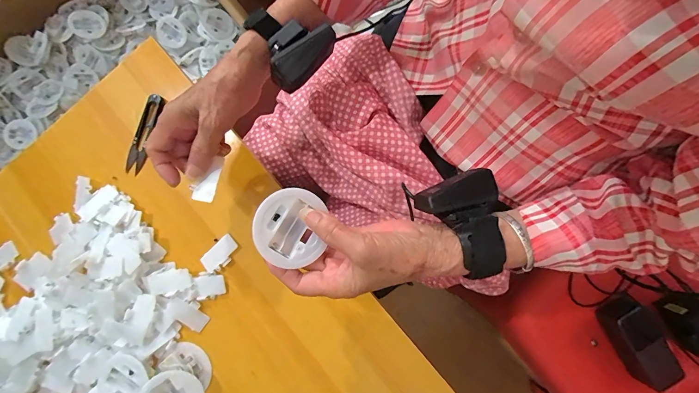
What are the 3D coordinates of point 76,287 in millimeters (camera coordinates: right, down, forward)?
(-316, 106, 375)

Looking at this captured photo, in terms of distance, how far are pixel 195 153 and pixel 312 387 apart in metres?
0.29

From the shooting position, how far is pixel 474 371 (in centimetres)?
95.3

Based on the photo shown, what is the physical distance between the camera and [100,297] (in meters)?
0.37

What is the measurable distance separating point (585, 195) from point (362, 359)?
0.29 m

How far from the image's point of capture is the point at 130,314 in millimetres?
377

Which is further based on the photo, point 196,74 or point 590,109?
point 196,74

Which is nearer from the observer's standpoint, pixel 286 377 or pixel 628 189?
pixel 628 189

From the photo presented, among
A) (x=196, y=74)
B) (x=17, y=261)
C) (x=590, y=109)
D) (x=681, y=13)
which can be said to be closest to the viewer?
(x=681, y=13)

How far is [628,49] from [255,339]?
0.41 metres

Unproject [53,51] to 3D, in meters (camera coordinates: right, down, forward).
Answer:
(-0.653, -0.320, 0.715)

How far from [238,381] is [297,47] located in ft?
1.24

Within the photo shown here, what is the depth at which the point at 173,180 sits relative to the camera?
32.0cm

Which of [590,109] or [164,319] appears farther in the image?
[164,319]

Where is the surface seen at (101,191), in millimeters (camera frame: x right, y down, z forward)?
(-307, -6, 401)

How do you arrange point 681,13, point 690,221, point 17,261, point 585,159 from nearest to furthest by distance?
point 681,13 < point 690,221 < point 585,159 < point 17,261

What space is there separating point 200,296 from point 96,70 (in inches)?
26.67

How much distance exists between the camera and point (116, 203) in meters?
0.40

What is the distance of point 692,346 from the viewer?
470mm

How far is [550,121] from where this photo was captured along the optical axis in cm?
28.5

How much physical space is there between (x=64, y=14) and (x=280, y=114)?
66.3 cm

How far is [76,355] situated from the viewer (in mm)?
381

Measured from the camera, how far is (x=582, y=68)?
182mm
